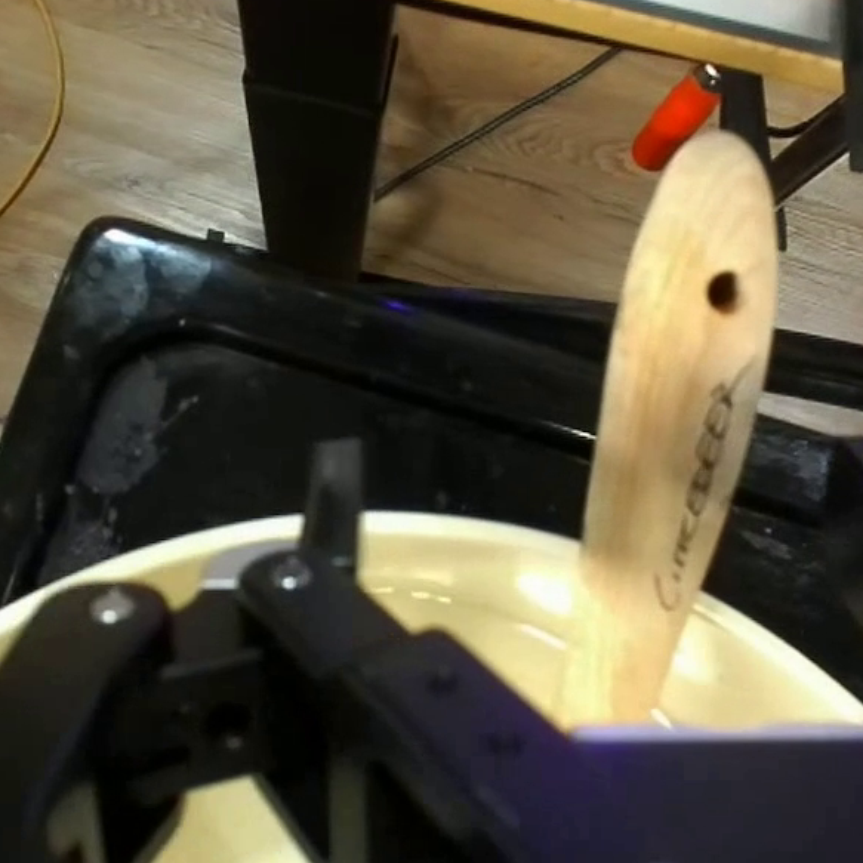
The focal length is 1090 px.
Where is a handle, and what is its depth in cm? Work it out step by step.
Location: (683, 421)
Endpoints: (598, 419), (748, 447)
Apparent size = sqrt((748 - 598)**2 + (447 - 419)**2) = 153 px
Real size ~ 2.3 cm
Depth = focal length * real size / apparent size = 1090 * 2.3 / 153 = 16.4 cm
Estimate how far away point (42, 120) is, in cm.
125.4
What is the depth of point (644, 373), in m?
0.154
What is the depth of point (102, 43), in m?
1.277
